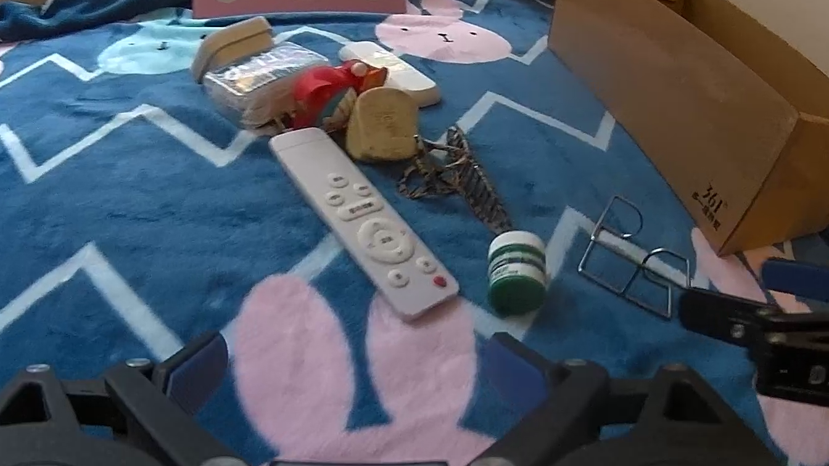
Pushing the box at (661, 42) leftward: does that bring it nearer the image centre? yes
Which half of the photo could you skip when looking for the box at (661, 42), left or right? left
